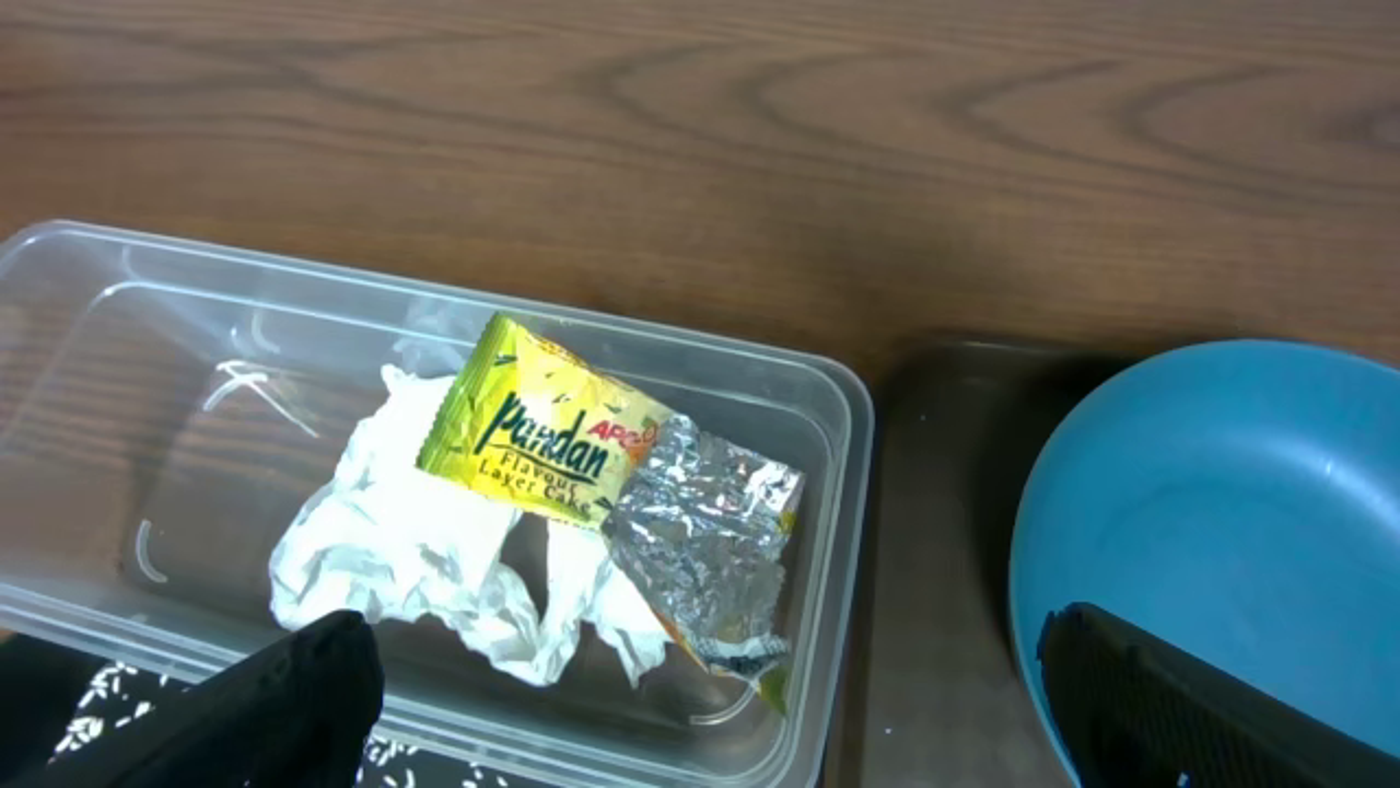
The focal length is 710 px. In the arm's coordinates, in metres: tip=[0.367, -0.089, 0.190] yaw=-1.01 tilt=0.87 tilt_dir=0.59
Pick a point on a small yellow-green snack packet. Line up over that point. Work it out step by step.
Small yellow-green snack packet: pixel (541, 436)
Going straight down, the gripper lands at: (715, 679)
Offset right in the image: about -0.060 m
Offset up in the image: about 0.076 m
Image right, in the arm's axes = (cos(yaw), sin(yaw)) = (cos(-1.01), sin(-1.01)) = (0.532, -0.847)
Image up, in the arm's axes = (-sin(yaw), cos(yaw)) = (0.847, 0.532)
Move = offset right * image right + offset up * image up = -0.060 * (0.532, -0.847) + 0.076 * (0.847, 0.532) = (0.032, 0.091) m
Goal = tip + move = (0.367, -0.089) + (0.032, 0.091) = (0.399, 0.002) m
Distance to move = sqrt(0.032^2 + 0.091^2) = 0.096 m
Already lined up (within 0.02 m)? 0.096 >= 0.02, so no
